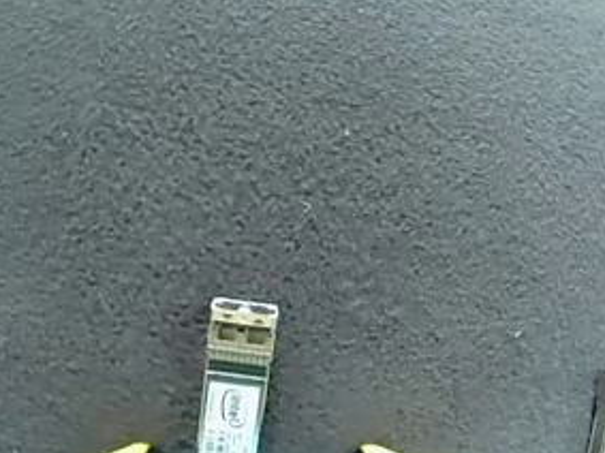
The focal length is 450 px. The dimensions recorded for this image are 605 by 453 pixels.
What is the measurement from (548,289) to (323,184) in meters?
0.066

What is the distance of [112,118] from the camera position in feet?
0.323

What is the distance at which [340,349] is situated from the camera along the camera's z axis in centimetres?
9.8

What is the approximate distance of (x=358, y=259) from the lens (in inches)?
3.99

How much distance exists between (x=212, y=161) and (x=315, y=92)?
0.097ft

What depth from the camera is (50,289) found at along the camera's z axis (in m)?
0.092

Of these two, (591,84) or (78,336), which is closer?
(78,336)

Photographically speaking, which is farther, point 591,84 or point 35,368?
point 591,84

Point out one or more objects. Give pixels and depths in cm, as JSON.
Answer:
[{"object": "small silver rectangular optical module", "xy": [229, 411], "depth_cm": 8.6}]

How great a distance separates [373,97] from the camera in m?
0.107

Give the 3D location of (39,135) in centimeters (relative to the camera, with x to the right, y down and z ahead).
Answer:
(-6.4, -2.4, 9.6)

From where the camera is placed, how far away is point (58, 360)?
0.090 meters

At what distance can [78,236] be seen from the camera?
0.309ft

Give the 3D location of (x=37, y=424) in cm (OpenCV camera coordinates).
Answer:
(-6.3, 4.6, 8.7)

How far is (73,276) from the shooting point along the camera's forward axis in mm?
93

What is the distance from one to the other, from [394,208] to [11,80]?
10.3 cm

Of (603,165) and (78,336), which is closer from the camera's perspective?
(78,336)

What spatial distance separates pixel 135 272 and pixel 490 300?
8.5 centimetres
